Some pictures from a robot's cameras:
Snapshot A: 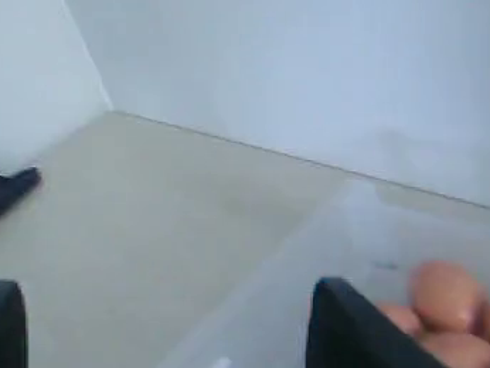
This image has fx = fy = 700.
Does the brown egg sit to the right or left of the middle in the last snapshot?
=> right
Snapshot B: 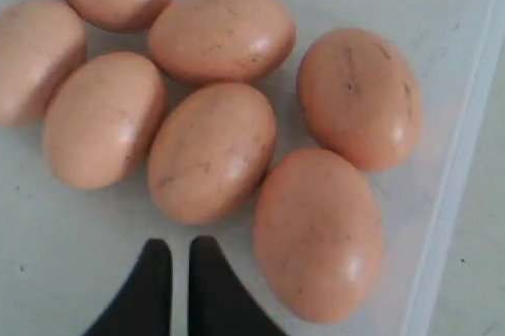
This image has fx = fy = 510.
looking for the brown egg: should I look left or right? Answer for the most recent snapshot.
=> right
